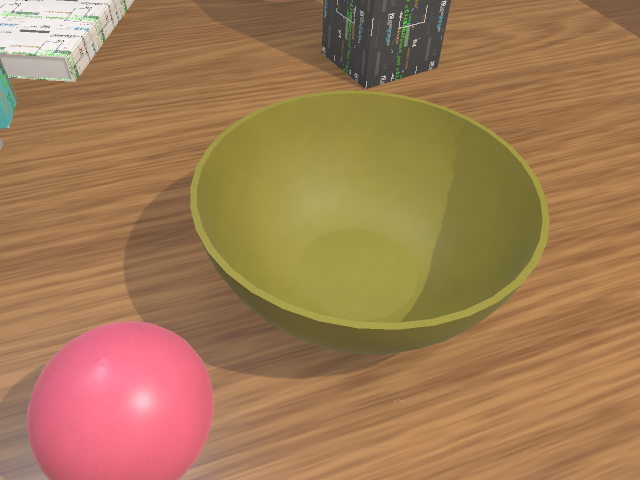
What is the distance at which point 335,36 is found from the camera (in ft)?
1.472

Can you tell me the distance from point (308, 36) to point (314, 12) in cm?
5.3

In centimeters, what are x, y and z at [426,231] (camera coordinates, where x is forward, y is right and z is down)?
(31.3, 6.2, -0.5)

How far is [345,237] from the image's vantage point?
0.316 m

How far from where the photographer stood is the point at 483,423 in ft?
0.798

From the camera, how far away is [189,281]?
0.295 metres

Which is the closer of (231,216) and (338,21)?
(231,216)

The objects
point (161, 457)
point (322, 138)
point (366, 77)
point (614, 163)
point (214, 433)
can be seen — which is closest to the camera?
point (161, 457)

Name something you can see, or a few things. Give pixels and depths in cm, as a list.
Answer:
- bowl [368, 219]: 32.5 cm

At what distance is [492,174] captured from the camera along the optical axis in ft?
0.943

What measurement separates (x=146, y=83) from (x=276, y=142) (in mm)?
187

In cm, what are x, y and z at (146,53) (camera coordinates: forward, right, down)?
(46.9, -15.1, -16.2)

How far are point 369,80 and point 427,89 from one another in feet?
0.161

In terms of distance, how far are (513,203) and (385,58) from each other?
20.6 cm

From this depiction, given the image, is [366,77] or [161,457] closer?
[161,457]

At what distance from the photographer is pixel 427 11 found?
1.378 feet

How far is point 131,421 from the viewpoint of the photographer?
0.581 feet

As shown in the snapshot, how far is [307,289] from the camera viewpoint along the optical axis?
288 millimetres
